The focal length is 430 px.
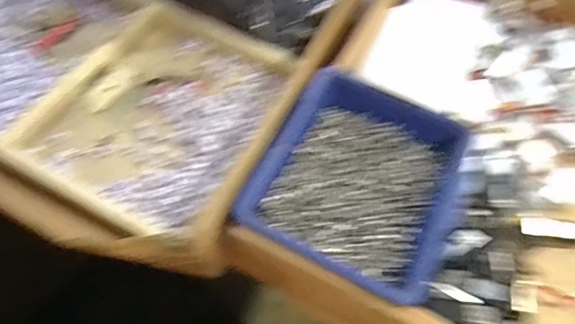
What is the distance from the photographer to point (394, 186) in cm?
31.1

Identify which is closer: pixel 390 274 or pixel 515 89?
pixel 390 274

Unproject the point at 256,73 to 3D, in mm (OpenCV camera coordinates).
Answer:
(-27, -79, 384)

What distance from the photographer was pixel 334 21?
356 millimetres

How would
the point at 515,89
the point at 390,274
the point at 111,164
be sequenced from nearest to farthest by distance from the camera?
the point at 390,274
the point at 111,164
the point at 515,89

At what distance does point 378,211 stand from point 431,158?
5.6cm

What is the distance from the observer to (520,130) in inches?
14.13

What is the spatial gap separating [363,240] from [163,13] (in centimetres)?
27.7

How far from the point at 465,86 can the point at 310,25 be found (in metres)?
0.151

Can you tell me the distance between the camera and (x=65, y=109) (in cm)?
34.9

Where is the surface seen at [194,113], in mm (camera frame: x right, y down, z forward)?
(-77, -40, 356)

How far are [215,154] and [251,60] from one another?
0.104 meters

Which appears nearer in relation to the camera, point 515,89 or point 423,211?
point 423,211

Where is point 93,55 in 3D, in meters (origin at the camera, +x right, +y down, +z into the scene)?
(-0.167, -0.092, 0.370)

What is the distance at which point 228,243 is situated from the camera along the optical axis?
0.887 ft

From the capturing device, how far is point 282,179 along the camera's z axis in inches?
11.93

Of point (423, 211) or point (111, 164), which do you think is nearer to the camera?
point (423, 211)

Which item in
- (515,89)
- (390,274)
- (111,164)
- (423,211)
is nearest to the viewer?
(390,274)

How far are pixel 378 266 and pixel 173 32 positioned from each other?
0.278 metres

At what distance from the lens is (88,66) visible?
0.367 metres

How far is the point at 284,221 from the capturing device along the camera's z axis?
0.948 feet

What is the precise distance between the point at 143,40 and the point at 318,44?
0.164m

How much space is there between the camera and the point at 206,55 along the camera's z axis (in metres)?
0.392
